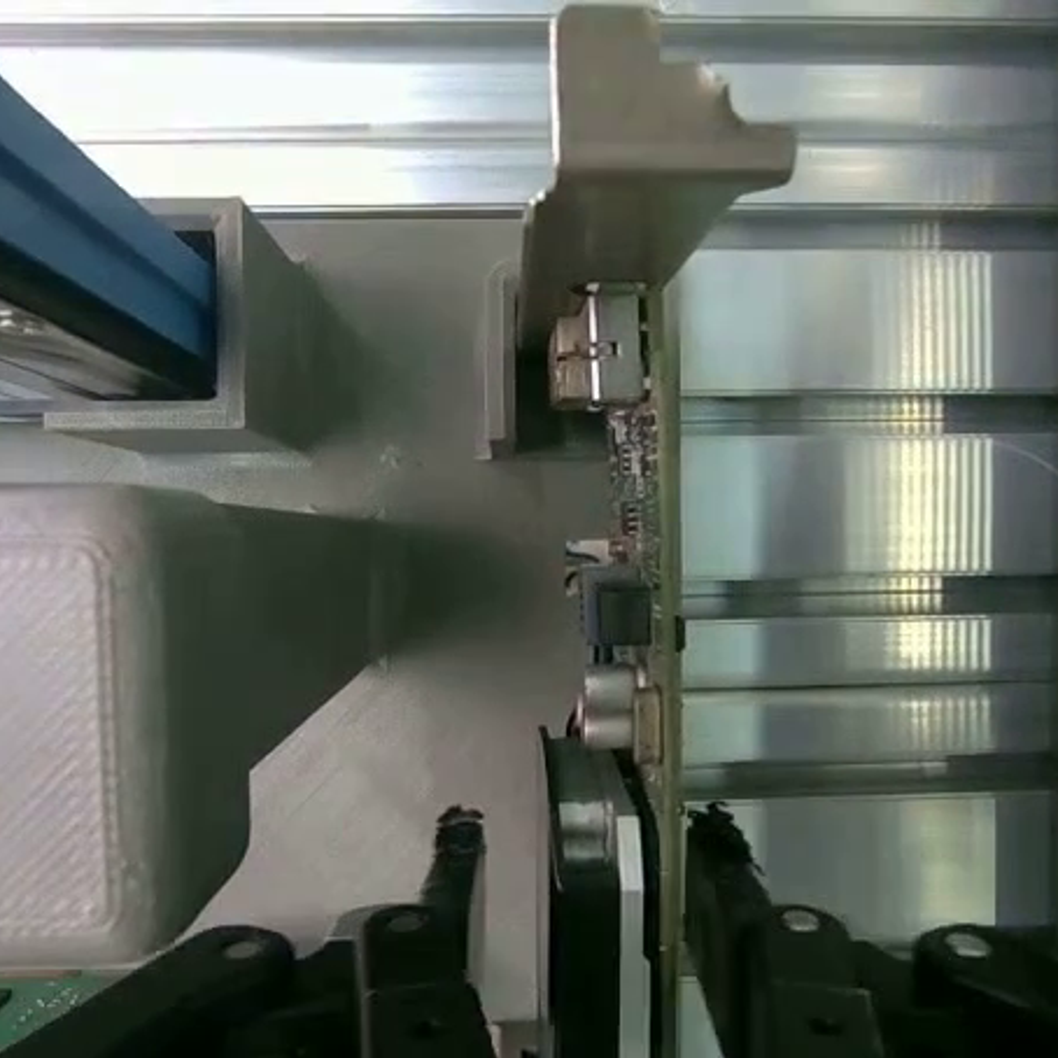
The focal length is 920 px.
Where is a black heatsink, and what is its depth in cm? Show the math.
Location: (597, 930)
Edge pixels: (547, 918), (645, 917)
Apparent size = sqrt((645 - 547)^2 + (918 - 917)^2) = 98 px
Physical size ≈ 1.2 cm
Distance from the camera = focal length * physical size / apparent size = 920 * 1.2 / 98 = 11.3 cm
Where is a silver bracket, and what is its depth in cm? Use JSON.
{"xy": [637, 143], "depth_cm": 7.0}
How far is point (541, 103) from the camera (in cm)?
19.4
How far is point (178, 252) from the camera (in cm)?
13.9
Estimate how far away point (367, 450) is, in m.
0.19
